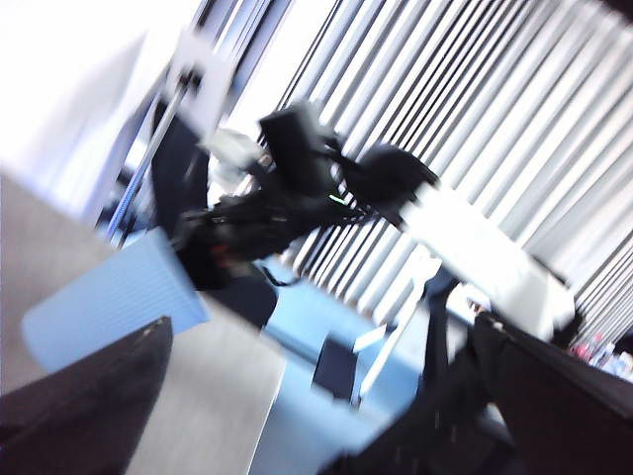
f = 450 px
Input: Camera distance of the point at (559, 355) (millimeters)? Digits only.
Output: 102
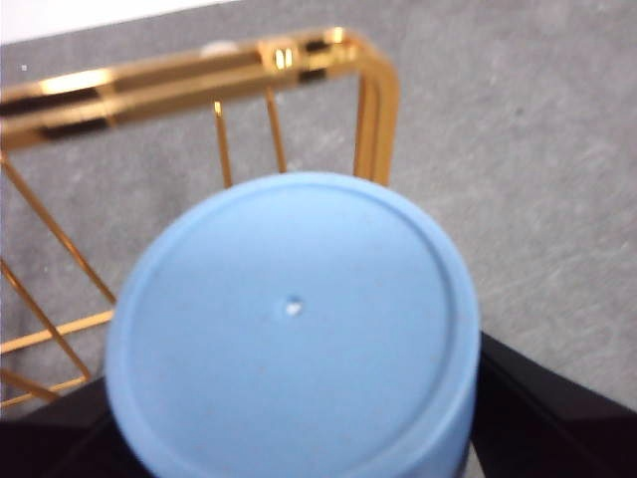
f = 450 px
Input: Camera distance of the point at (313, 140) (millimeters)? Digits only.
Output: 365
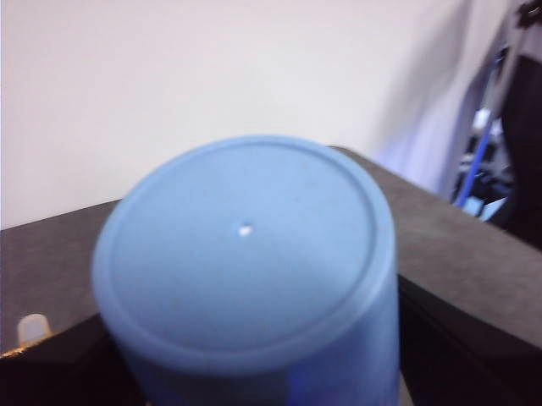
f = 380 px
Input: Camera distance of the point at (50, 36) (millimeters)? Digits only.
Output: 502
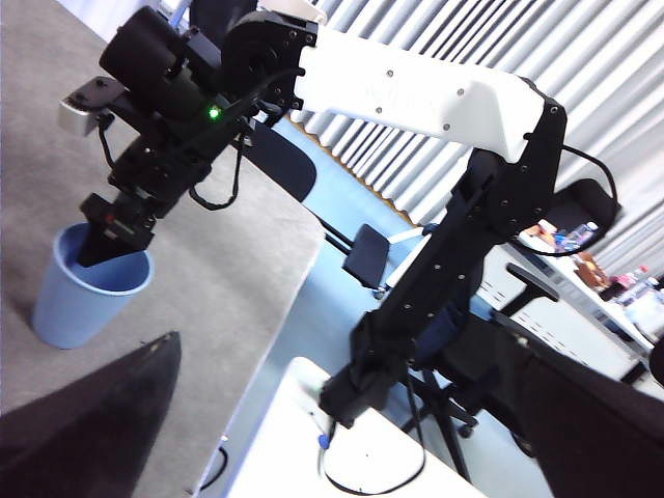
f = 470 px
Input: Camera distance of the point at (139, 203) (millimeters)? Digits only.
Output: 410
